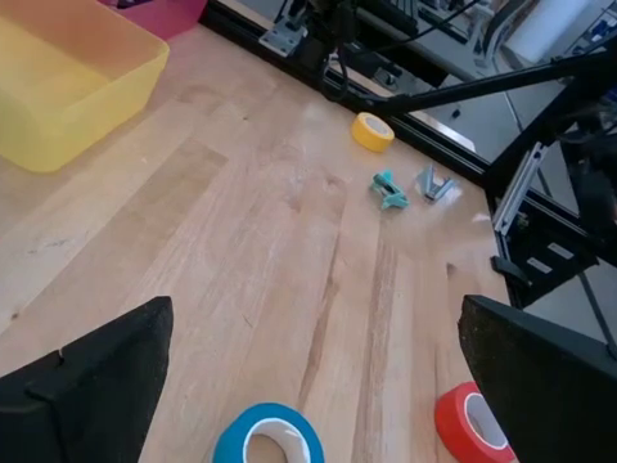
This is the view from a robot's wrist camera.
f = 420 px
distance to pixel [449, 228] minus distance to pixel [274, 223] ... 162 mm.
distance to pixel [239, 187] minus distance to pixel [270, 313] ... 86 mm.
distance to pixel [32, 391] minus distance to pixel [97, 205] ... -261 mm.
